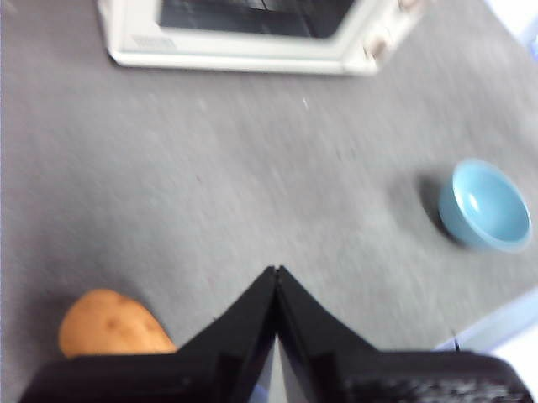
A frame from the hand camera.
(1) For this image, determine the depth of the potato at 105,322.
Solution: 26.2 centimetres.
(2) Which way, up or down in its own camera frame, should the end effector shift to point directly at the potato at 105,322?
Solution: Down.
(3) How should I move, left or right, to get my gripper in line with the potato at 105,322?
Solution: Left.
